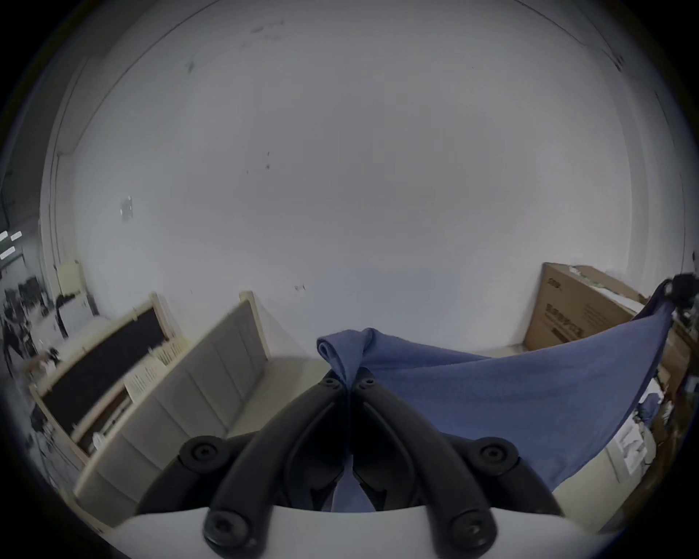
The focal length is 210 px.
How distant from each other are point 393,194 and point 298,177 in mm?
387

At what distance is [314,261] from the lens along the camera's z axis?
873 millimetres

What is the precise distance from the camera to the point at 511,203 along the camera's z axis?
0.708 metres

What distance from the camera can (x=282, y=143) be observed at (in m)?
0.708

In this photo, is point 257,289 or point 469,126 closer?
point 469,126

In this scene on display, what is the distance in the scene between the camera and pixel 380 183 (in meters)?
0.748

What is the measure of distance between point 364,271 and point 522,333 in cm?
102.6

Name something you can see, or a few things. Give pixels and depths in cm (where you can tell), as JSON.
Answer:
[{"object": "shirt", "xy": [492, 392]}, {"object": "grey padded headboard", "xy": [196, 378], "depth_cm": 50.6}]

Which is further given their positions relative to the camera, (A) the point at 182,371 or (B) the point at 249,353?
(B) the point at 249,353

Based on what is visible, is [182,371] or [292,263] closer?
[182,371]

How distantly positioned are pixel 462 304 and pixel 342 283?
1.884ft

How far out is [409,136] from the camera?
670 mm

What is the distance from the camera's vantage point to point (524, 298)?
85.2cm

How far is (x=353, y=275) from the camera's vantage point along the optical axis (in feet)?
2.895

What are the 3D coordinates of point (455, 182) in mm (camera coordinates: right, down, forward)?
(434, -401, 715)

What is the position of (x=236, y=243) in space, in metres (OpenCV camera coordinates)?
(-0.527, -0.174, 0.865)

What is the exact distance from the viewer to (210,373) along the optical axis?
22.79 inches

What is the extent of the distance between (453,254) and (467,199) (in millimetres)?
244
